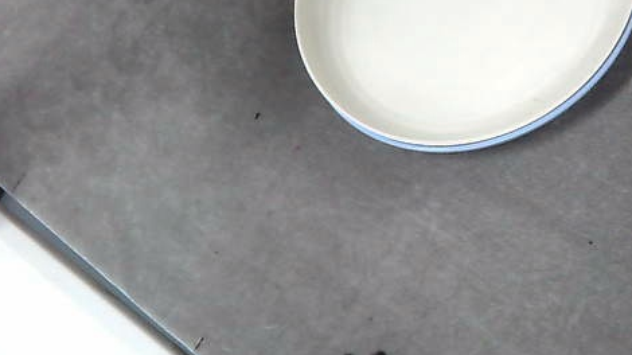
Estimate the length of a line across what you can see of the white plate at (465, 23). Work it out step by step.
Physical span ≈ 19.6 cm
Edge pixels: (295, 30), (631, 30)
Span in the image = 631 - 295 = 336 px
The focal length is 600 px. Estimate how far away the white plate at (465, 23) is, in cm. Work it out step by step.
Distance = focal length · physical span / span in the image = 600 · 19.6 / 336 = 35.0 cm
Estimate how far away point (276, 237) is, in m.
0.387
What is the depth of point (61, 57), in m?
0.504
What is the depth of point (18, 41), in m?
0.528
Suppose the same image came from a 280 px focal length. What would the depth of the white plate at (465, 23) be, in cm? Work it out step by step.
Distance = focal length · physical span / span in the image = 280 · 19.6 / 336 = 16.3 cm
